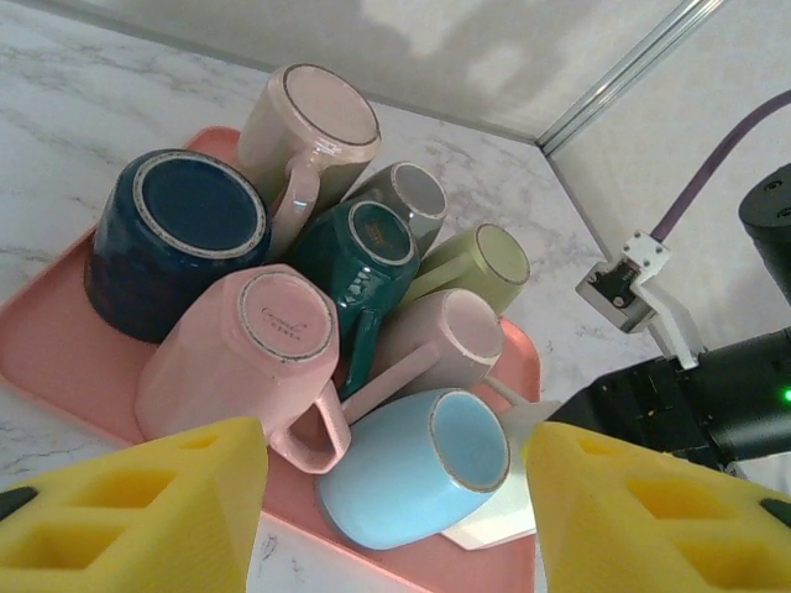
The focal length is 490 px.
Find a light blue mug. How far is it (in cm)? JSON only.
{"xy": [424, 462], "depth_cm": 24.3}
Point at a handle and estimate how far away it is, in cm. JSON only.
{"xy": [424, 357], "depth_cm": 29.9}
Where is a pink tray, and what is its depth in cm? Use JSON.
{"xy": [64, 358], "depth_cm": 26.0}
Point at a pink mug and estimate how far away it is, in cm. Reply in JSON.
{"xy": [251, 351], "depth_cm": 20.3}
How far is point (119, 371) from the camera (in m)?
0.27
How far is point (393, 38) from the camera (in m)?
0.57
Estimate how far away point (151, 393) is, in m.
0.25
